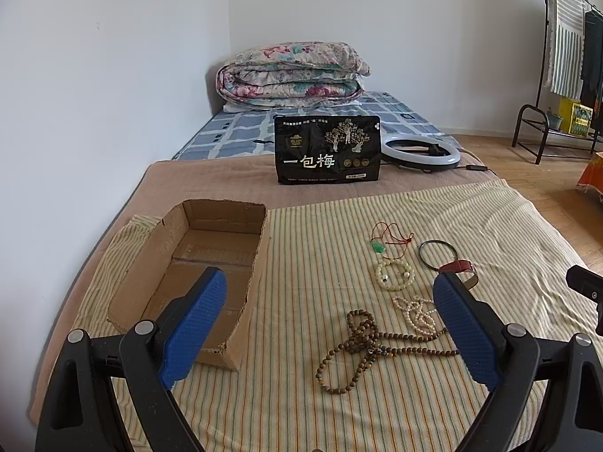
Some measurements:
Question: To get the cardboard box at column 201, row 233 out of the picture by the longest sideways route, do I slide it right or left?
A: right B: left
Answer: A: right

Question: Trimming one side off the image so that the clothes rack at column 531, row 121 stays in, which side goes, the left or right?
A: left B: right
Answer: A: left

